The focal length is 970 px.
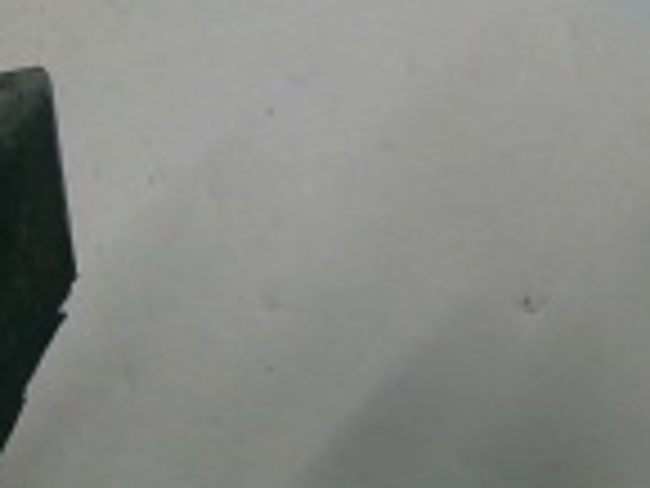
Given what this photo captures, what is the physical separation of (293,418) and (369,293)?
2.0 centimetres

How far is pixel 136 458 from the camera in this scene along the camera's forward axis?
134 mm

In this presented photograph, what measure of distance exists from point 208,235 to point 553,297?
0.170ft

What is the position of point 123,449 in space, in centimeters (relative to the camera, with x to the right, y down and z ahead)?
(-2.7, 2.8, 13.5)

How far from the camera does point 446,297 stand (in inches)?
5.33

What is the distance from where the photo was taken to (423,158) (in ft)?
0.480

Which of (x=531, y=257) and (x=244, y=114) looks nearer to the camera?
(x=531, y=257)

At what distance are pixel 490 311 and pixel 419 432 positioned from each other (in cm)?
1.9

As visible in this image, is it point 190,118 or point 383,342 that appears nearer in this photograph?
point 383,342

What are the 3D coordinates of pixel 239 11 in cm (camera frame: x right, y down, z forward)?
(-1.5, -4.0, 16.7)

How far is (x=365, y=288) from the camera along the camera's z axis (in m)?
0.139

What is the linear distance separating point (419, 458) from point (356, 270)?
0.029 metres

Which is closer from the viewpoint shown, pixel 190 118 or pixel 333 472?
pixel 333 472

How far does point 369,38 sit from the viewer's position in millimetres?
159

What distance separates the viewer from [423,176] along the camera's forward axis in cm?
14.5

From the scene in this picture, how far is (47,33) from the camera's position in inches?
6.84

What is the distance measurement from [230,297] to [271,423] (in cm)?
2.0

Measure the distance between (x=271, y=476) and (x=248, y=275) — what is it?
0.030m

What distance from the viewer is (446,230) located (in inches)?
5.52

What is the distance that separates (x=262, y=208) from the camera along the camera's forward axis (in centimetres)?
14.8

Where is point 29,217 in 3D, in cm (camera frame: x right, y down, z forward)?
(-2.8, -0.3, 9.2)
